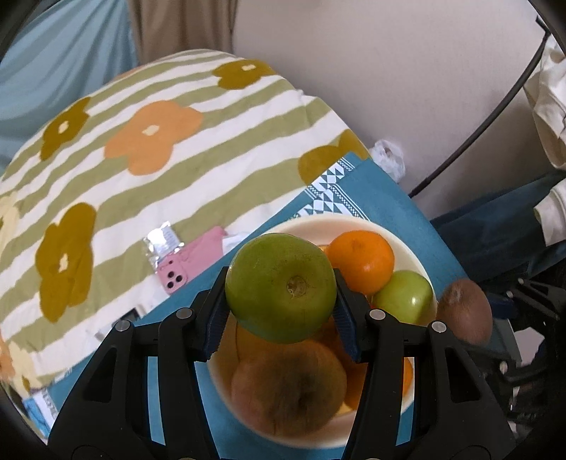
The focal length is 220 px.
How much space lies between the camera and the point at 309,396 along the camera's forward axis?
0.087 meters

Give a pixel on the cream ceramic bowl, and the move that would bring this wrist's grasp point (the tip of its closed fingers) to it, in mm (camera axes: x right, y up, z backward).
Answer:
(404, 250), offset (115, 3, -47)

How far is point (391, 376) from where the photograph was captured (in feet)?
0.147

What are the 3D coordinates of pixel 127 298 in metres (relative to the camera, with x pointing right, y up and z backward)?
(-0.275, -0.146, -0.300)

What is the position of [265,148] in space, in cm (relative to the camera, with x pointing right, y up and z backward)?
(-3.7, 16.0, -49.1)

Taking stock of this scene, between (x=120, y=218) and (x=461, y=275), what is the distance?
600 mm

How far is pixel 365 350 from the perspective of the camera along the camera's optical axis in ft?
0.200

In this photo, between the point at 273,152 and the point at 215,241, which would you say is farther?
the point at 273,152

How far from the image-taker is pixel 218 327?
7.9cm

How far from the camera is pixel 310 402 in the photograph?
0.282 ft

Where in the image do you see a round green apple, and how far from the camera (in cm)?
(280, 287), 7.8 cm

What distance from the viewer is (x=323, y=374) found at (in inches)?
3.81

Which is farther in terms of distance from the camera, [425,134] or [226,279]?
[425,134]

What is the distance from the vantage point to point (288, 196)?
44.3 cm

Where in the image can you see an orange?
(361,260)

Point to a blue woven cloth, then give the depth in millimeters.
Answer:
[389,198], 238 millimeters

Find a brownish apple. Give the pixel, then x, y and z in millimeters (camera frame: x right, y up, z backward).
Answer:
(288, 386), at (4, -87, -87)

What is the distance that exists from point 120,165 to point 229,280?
1.719ft

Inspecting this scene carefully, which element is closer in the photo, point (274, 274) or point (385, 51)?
point (274, 274)

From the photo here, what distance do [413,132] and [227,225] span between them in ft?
2.135

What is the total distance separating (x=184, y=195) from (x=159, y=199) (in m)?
0.057

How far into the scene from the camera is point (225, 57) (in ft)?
2.396
